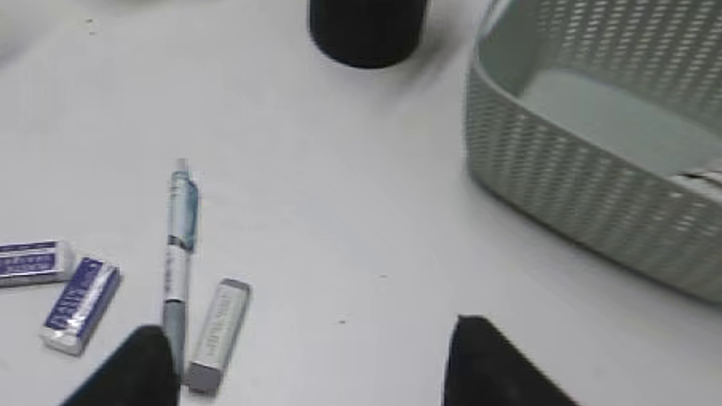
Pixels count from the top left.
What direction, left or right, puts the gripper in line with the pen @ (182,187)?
left

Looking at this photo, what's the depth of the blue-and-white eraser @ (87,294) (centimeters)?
39 centimeters

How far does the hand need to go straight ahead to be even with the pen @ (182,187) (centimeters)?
31 centimeters

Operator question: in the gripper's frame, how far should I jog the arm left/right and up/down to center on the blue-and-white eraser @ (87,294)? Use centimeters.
left: 11 centimeters, then down: 12 centimeters

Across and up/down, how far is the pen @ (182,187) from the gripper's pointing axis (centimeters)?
left: 7 centimeters, then down: 9 centimeters

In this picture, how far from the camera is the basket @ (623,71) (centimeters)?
48 centimeters

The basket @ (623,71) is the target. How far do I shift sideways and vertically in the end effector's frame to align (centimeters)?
right: 20 centimeters, then down: 5 centimeters

